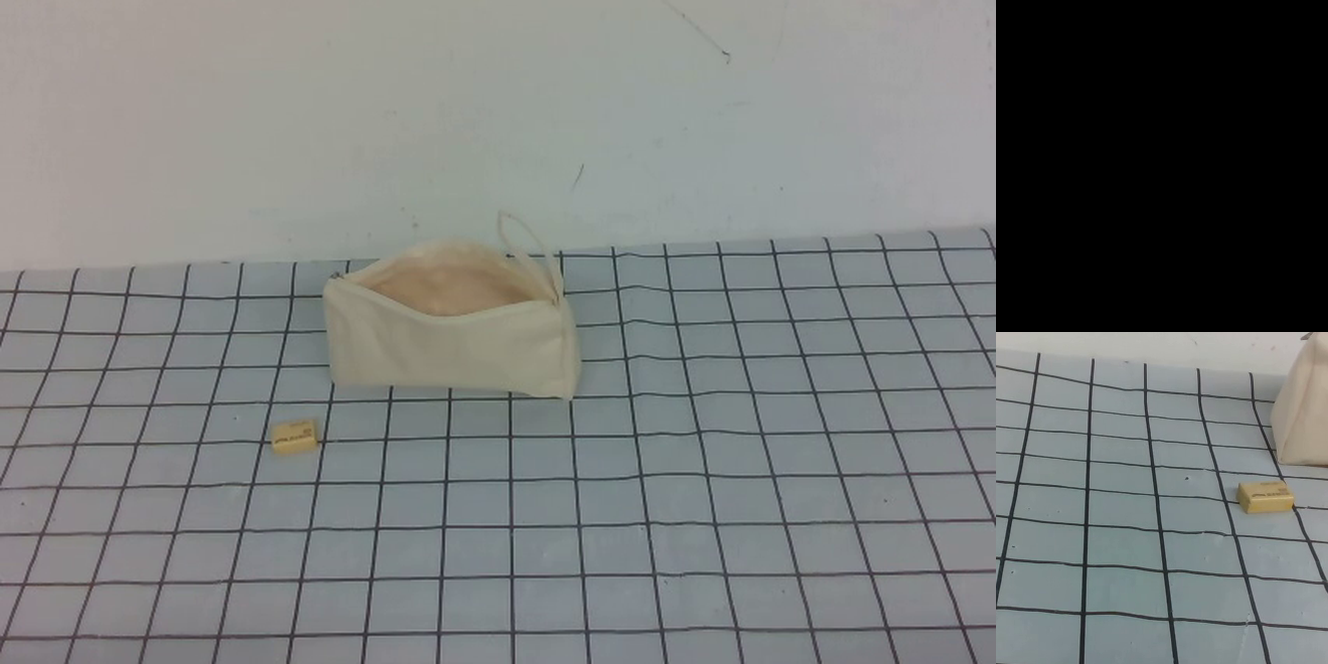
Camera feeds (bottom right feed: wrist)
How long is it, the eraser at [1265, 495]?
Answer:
Roughly 3.7 cm
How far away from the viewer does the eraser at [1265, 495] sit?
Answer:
Roughly 41.2 cm
